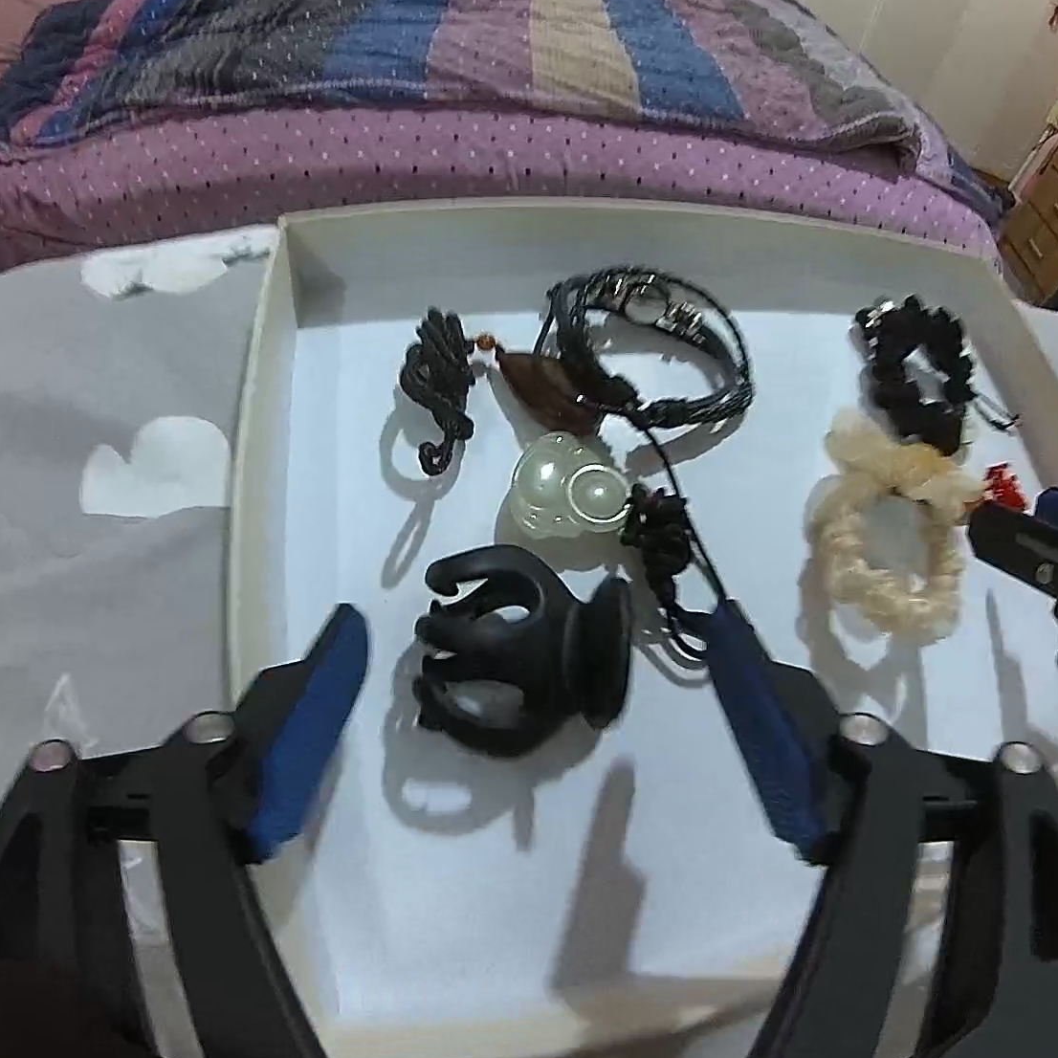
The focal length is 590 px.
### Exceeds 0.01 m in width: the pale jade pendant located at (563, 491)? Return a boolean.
true

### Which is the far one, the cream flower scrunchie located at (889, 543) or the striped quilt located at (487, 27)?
the striped quilt

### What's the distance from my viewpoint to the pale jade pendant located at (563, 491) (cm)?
16.6 cm

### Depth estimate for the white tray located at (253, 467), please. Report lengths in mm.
139 mm

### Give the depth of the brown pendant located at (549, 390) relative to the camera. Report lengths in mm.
182 mm

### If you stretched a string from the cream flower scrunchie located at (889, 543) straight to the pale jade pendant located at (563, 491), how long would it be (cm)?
11.3 cm

